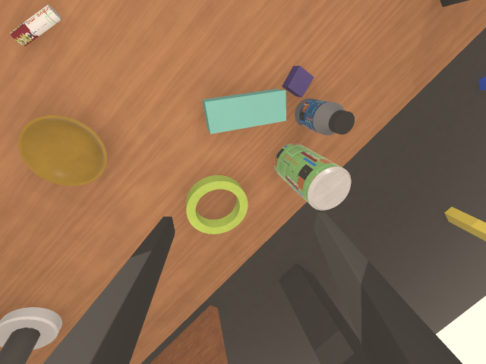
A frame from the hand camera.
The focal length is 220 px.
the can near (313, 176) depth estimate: 28.3 centimeters
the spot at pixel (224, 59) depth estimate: 29.9 centimeters
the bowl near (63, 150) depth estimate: 29.0 centimeters
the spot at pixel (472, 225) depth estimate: 169.7 centimeters
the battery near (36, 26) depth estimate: 22.7 centimeters
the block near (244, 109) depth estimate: 30.2 centimeters
